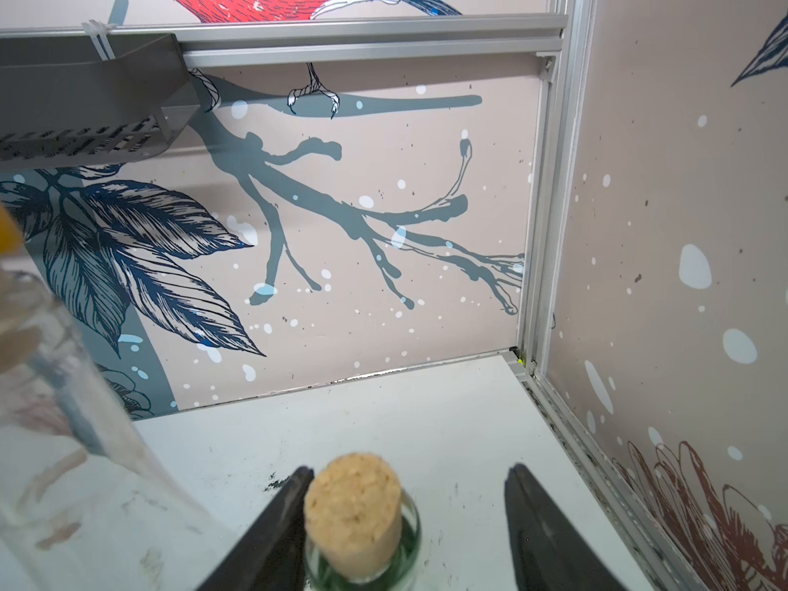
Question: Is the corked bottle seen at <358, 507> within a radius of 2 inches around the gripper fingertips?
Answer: Yes.

